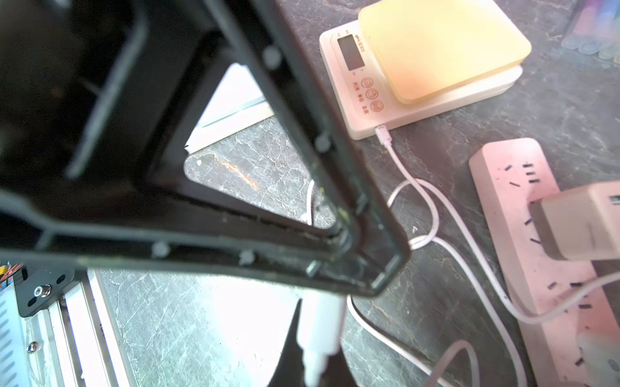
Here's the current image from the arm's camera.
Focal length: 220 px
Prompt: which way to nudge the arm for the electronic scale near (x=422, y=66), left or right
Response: right

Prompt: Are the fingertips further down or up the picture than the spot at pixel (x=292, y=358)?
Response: up

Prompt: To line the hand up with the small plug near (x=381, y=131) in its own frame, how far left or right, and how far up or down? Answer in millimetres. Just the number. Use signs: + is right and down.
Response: +73, -40

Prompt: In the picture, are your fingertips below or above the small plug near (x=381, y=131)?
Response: below

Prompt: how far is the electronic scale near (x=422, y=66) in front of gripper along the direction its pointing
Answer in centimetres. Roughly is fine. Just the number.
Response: 18

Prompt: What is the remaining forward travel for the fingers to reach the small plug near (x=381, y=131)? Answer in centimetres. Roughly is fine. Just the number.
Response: 15

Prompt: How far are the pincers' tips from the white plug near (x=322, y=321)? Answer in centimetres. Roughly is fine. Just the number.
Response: 3

